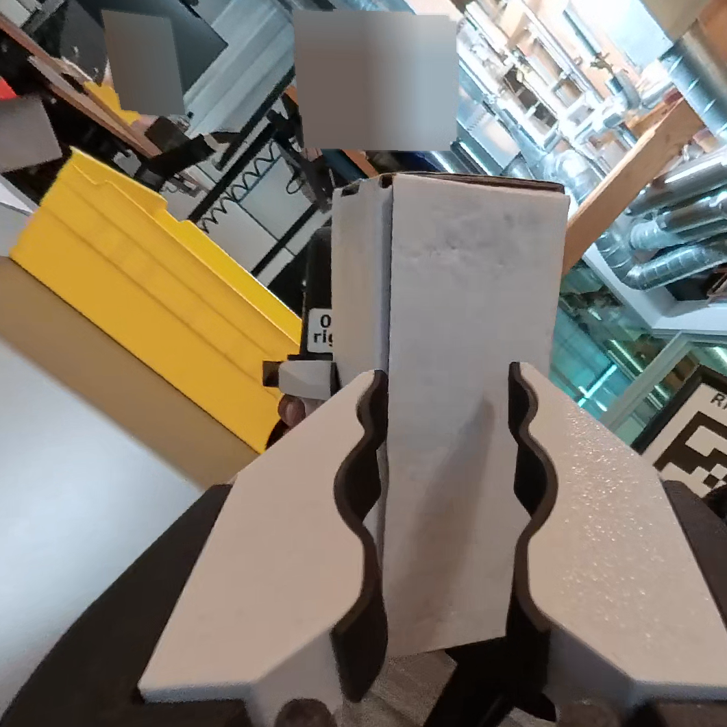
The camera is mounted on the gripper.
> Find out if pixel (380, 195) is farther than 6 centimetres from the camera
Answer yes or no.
yes
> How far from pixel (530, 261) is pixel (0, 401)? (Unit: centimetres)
29.5 centimetres
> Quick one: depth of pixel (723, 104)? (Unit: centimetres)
241.1 centimetres
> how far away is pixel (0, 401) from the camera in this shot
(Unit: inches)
12.8 inches
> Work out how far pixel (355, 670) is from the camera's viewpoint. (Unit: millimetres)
69 millimetres
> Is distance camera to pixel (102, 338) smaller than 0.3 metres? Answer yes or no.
no
